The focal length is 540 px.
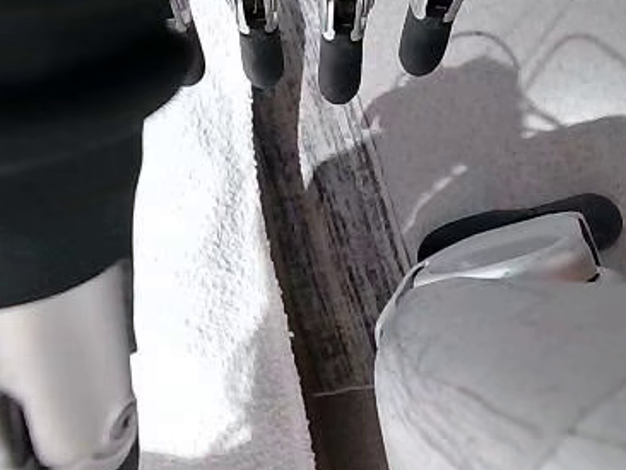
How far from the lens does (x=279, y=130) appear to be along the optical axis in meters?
0.62

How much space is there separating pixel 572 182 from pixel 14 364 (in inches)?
22.86

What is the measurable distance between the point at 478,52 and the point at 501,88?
0.04m

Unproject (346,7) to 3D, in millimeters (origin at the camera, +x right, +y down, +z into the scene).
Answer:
(10, -70, 165)

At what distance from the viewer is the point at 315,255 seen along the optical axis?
2.084 ft

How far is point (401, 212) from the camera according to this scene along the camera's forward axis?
605 mm

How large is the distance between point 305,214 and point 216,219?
27.7 centimetres

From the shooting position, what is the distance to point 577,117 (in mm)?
554

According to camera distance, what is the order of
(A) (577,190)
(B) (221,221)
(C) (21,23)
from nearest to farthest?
(C) (21,23) < (B) (221,221) < (A) (577,190)

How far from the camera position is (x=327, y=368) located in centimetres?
64.4

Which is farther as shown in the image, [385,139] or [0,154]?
[385,139]

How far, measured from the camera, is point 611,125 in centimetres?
54.8

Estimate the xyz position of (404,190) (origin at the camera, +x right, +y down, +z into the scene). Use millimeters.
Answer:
(99, -49, 600)

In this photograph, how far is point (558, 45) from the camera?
21.60 inches

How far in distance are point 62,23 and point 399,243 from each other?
22.63 inches

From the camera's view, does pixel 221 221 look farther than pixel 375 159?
No

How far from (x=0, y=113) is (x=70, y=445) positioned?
1.87 inches

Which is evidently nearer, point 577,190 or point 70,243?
point 70,243

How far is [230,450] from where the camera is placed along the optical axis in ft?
1.22

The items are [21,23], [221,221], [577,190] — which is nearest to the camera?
[21,23]

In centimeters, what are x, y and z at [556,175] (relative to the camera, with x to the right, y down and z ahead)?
(24.3, -6.1, 56.5)

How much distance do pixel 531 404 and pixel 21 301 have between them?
0.13 meters

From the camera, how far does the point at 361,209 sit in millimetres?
613
